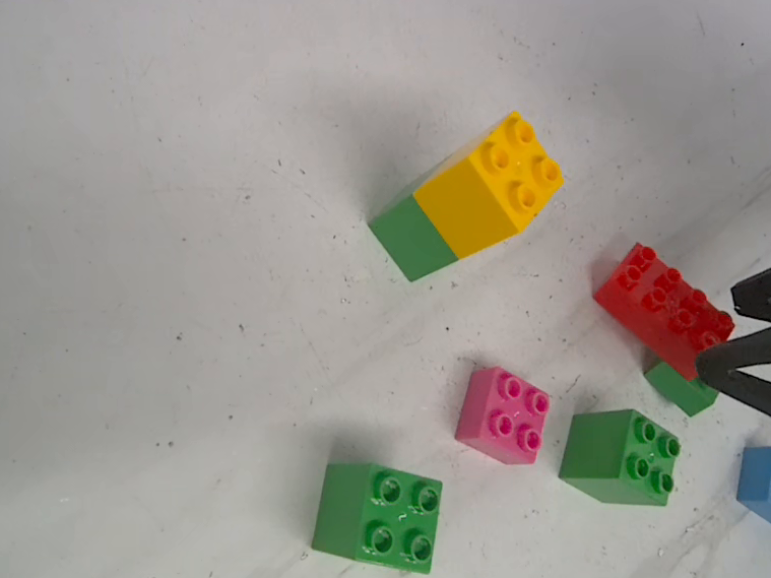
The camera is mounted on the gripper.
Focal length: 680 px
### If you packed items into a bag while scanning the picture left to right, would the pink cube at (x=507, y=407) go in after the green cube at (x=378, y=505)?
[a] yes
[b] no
[a]

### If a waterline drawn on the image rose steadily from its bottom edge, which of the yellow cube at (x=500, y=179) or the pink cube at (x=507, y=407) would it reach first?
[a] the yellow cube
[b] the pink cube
[b]

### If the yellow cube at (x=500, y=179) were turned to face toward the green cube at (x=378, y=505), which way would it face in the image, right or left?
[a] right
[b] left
[b]

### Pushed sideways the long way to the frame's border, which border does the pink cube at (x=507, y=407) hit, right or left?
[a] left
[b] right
[a]

